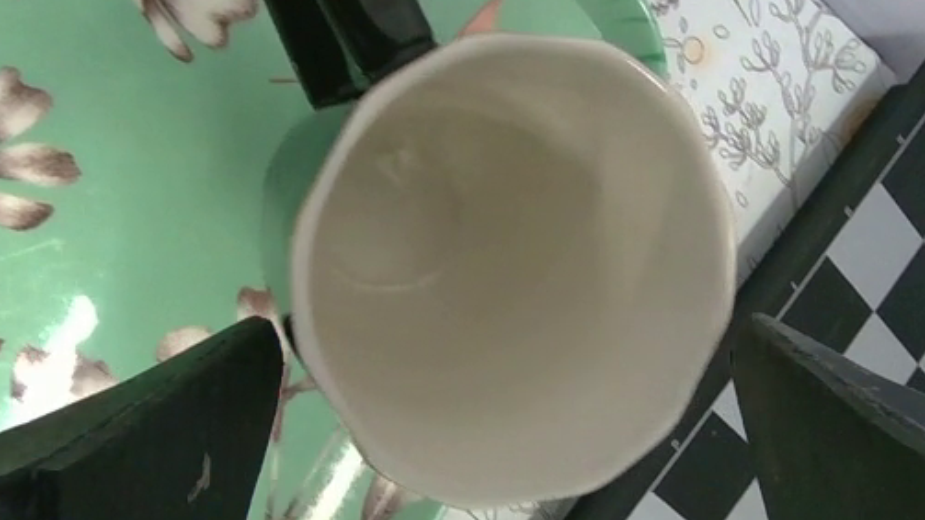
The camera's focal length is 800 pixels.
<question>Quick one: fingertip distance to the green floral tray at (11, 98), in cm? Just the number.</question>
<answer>14.4</answer>
